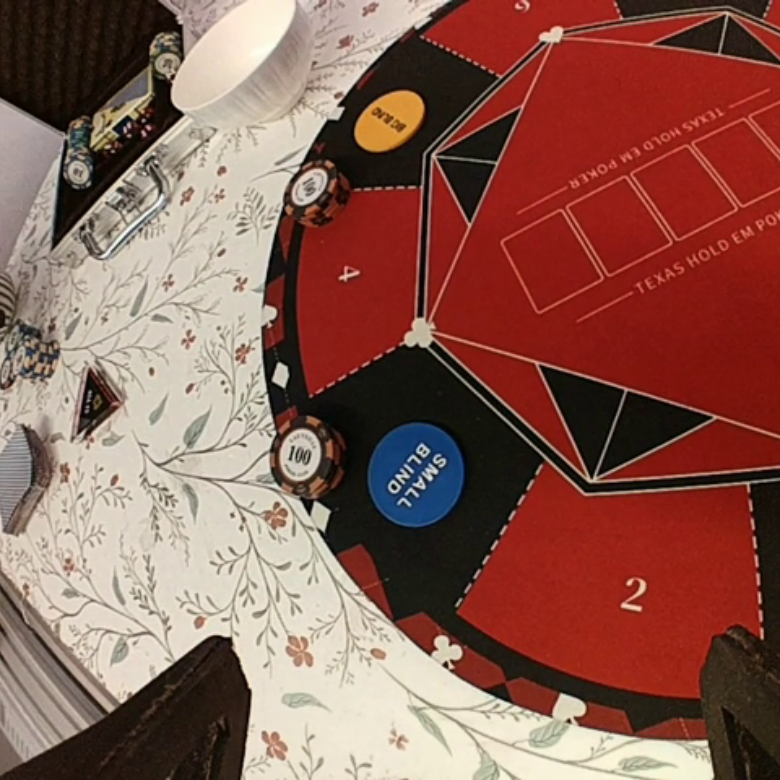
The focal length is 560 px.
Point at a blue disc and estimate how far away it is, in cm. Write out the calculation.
Location: (416, 472)
Edges: (416, 423), (416, 527)
Apparent size = 527 − 423 = 104 px
True size ≈ 4.8 cm
Distance from the camera = focal length × true size / apparent size = 560 × 4.8 / 104 = 25.8 cm
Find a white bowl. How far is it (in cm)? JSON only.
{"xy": [267, 72], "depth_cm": 30.4}
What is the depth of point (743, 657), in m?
0.081
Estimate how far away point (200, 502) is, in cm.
30.4
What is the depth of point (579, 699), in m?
0.204
